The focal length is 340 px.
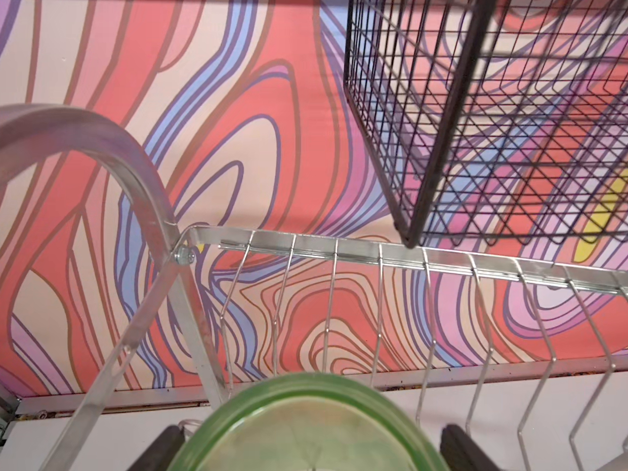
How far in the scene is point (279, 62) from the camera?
258mm

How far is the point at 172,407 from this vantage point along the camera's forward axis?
0.444m

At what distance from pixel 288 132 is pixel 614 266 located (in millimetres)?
436

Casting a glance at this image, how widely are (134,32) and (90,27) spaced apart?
28mm

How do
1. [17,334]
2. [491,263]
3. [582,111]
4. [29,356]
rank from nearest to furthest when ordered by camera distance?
[491,263] → [582,111] → [17,334] → [29,356]

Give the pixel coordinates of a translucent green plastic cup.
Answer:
(311, 430)

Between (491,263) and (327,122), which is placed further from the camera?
(327,122)

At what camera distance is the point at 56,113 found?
0.325 feet

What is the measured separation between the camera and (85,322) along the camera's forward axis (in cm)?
38.8

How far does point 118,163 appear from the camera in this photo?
13.0 cm

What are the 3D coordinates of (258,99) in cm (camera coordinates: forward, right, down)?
(27.1, -4.3, -9.9)

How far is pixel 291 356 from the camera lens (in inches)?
18.25

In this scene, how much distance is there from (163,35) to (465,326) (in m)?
0.457

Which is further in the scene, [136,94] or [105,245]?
[105,245]

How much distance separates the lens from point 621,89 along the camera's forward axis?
0.976 feet

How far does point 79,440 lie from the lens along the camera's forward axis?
0.374ft

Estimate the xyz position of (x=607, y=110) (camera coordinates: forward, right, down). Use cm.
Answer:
(30.7, 25.9, -10.3)

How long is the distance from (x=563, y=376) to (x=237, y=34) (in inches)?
23.21
